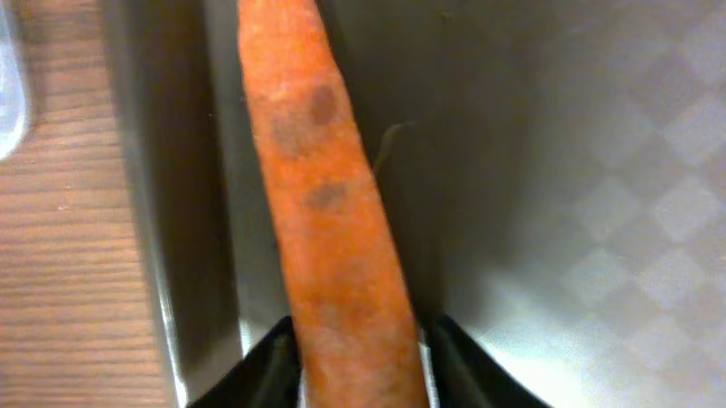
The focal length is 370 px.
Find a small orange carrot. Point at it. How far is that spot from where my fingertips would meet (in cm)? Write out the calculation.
Where the fingertips would meet: pixel (362, 334), depth ≈ 9.5 cm
Small orange carrot: pixel (344, 279), depth ≈ 7.8 cm
Forward = object depth - fingertip depth = 7.8 - 9.5 = -1.7 cm
Right of the fingertips ≈ -0.4 cm
Down from the fingertips ≈ -1.8 cm
Distance = √(forward² + right² + down²) = √((-1.7)² + (-0.4)² + (-1.8)²) = 2.5 cm
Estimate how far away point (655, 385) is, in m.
0.098
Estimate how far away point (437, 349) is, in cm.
8.4
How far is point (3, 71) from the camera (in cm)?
8.3
